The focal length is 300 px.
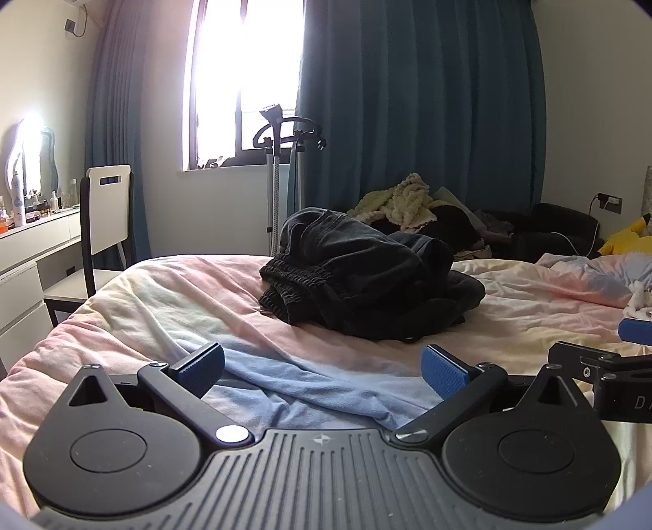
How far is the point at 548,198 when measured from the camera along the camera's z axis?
5.332ft

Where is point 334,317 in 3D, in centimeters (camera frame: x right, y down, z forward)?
(1.6, 6.1, 42.3)

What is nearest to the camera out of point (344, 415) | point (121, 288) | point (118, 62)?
point (344, 415)

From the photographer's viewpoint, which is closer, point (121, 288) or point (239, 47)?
point (121, 288)

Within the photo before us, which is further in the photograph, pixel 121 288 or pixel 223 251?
pixel 223 251

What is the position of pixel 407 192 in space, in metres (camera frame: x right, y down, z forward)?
(0.409, -0.392, 1.407)

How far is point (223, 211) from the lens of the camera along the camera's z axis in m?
1.702

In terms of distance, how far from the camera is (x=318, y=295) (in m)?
0.444

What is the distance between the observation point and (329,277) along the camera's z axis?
0.462 m

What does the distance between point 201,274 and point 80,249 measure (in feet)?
5.127

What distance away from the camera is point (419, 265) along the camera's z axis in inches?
17.77

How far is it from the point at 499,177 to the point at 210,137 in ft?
6.046

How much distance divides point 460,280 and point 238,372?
0.419 metres

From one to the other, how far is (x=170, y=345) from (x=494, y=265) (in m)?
0.709

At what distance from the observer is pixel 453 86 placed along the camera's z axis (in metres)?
1.443

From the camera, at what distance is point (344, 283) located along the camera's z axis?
45.3 cm

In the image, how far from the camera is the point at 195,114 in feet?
5.275

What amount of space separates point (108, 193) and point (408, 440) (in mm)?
1306

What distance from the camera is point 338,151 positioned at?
1.571 meters

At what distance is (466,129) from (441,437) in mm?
1889

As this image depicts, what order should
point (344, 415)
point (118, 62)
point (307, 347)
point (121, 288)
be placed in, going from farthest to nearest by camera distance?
point (118, 62)
point (121, 288)
point (307, 347)
point (344, 415)

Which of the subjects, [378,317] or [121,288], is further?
[121,288]

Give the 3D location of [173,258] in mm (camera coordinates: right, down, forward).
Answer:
(-331, -34, 625)
